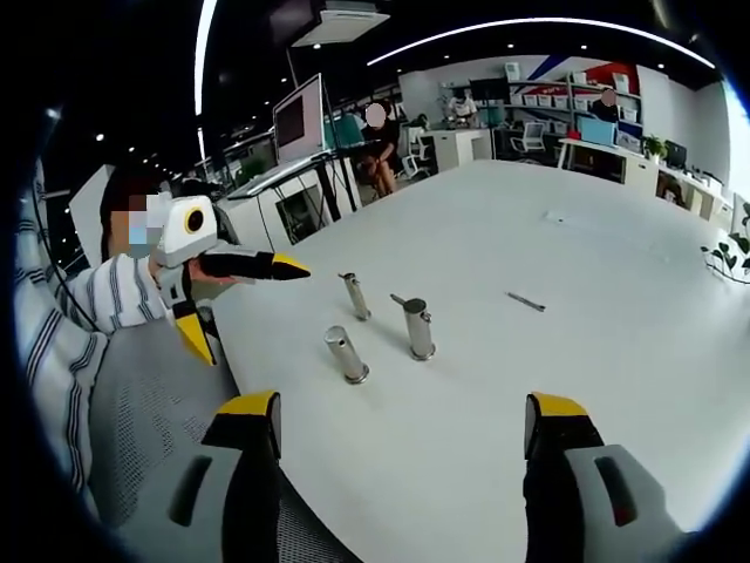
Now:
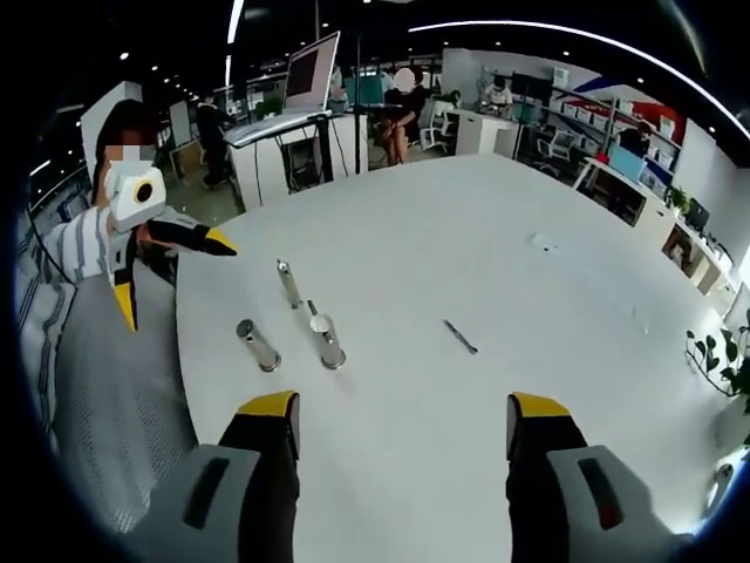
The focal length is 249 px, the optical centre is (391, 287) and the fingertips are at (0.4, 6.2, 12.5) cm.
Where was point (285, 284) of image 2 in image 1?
[352, 296]
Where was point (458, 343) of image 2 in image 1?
[526, 307]
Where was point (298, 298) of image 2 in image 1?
[365, 309]
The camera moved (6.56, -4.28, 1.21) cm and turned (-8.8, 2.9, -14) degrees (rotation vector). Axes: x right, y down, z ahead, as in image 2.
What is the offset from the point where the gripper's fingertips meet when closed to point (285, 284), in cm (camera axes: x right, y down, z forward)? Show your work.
Match in image 1: (352, 296)
Lens distortion: too large to triangulate
Depth by eye ≈ 25.9 cm
Right of the camera ≈ -11.8 cm
Down from the camera ≈ -0.3 cm
From the fingertips = (right, down, depth) - fingertips = (-11.8, -0.3, 25.9) - (0.4, 6.2, 12.5) = (-12.2, -6.5, 13.4) cm
Between the fingers? no
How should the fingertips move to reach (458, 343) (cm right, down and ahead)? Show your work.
Match in image 1: (526, 307)
Lens distortion: too large to triangulate
Depth by eye ≈ 25.9 cm
Right of the camera ≈ 7.2 cm
Down from the camera ≈ 6.2 cm
From the fingertips = (right, down, depth) - fingertips = (7.2, 6.2, 25.9) - (0.4, 6.2, 12.5) = (6.8, 0.0, 13.4) cm
Between the fingers? no
